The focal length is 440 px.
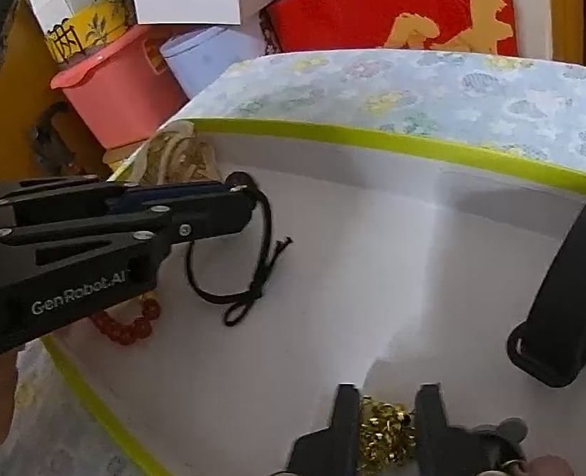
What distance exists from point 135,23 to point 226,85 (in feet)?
1.69

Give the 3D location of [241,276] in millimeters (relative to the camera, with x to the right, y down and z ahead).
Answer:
(-23, 17, 195)

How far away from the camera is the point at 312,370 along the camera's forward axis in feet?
0.49

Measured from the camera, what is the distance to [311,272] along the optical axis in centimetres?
18.0

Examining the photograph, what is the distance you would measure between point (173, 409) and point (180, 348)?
0.03 m

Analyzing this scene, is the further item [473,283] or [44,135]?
[44,135]

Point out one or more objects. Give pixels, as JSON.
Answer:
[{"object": "gold chain", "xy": [383, 437]}]

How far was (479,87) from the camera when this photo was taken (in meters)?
0.24

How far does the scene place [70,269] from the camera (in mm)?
110

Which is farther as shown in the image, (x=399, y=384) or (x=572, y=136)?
(x=572, y=136)

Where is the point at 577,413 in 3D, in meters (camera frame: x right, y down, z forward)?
(0.083, 0.051, 0.101)

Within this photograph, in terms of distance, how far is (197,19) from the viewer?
625 mm

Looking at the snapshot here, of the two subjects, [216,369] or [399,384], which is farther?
[216,369]

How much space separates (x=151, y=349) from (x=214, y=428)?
5.6 centimetres

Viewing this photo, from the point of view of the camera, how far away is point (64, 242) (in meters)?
0.12

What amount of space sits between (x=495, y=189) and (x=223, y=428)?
13.6cm

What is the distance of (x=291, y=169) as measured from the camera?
229 millimetres

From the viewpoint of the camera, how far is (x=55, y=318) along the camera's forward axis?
0.11 m
